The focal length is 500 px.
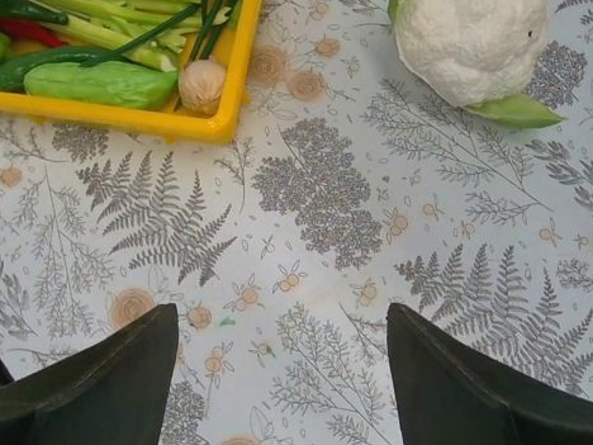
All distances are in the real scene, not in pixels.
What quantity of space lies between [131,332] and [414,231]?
0.307 metres

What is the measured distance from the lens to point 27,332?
0.409 m

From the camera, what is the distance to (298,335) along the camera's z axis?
383 mm

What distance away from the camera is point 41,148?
447mm

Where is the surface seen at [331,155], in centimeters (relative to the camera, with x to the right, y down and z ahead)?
(2.8, -5.5, 41.3)

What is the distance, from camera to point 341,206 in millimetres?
402

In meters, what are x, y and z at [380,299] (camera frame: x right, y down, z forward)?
(0.065, 0.060, 0.382)

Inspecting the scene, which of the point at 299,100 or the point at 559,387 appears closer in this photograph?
the point at 559,387

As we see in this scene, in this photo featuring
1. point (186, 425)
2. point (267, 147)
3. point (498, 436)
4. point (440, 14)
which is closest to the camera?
point (498, 436)

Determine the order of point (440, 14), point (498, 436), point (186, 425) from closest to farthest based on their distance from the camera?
point (498, 436) < point (440, 14) < point (186, 425)

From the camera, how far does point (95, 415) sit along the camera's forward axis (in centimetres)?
8.3

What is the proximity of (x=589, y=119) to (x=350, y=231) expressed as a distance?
20.6cm

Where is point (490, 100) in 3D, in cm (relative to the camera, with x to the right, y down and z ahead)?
(14.5, -9.0, 37.8)

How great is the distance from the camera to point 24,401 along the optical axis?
2.89 inches

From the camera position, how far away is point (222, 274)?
0.401m

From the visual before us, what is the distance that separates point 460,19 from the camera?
341mm

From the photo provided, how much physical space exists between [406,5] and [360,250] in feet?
0.582

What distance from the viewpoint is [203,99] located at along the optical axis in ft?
1.291

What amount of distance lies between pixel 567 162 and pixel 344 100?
18.1 cm

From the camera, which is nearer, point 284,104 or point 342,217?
point 342,217

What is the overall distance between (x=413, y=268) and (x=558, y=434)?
0.334 meters

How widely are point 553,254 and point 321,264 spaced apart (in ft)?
0.573
